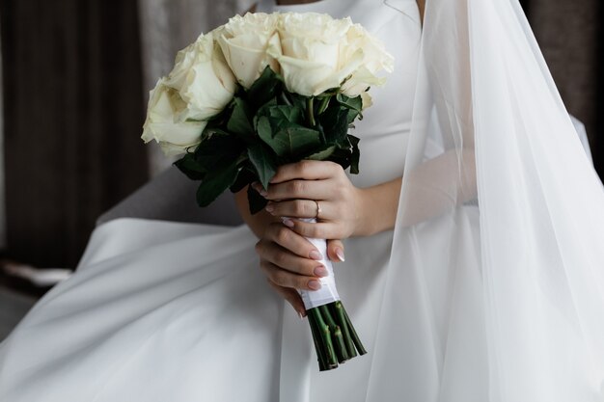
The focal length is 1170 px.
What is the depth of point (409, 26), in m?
1.401
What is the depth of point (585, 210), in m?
1.164
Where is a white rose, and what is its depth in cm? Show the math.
Location: (203, 78)
Edges: (200, 37), (205, 119)
Size in pixels = √((205 - 200)² + (119 - 37)²) = 82 px
Real size ≈ 8.0 cm
Depth = focal length × real size / size in pixels = 1170 × 8.0 / 82 = 114.1 cm
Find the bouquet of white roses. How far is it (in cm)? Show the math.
Location: (270, 120)
Edges: (247, 15), (328, 368)
Size in pixels = √((328 - 247)² + (368 - 15)²) = 362 px
Real size ≈ 35.3 cm
Depth = focal length × real size / size in pixels = 1170 × 35.3 / 362 = 114.1 cm
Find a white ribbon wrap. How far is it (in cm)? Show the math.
Location: (324, 281)
Edges: (315, 219), (322, 305)
Size in pixels = √((322 - 315)² + (305 - 219)²) = 86 px
Real size ≈ 8.7 cm
Depth = focal length × real size / size in pixels = 1170 × 8.7 / 86 = 118.4 cm
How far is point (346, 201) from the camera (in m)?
1.219
